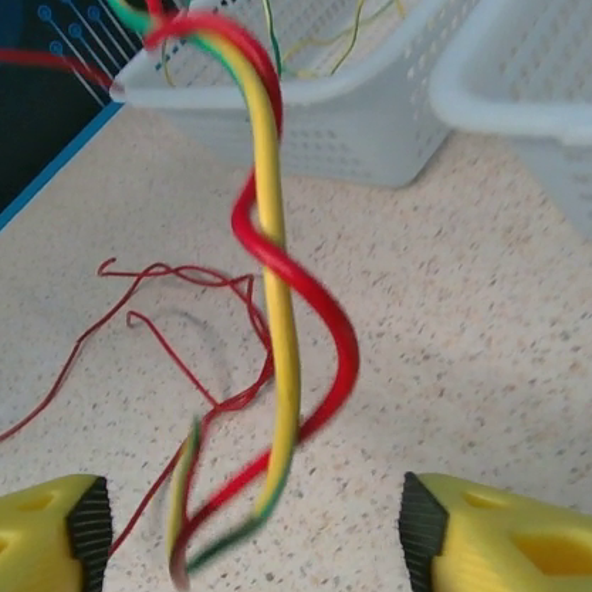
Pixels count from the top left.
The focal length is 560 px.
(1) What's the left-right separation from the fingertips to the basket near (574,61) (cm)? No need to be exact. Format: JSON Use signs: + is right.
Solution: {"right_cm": 15}
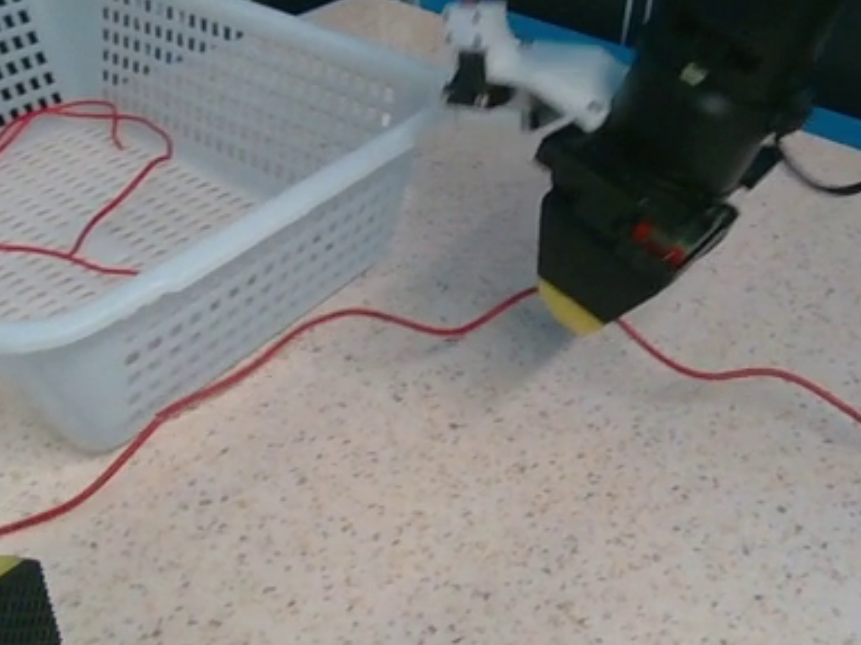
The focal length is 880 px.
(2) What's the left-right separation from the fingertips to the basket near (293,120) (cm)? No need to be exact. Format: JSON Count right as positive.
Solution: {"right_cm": -10}
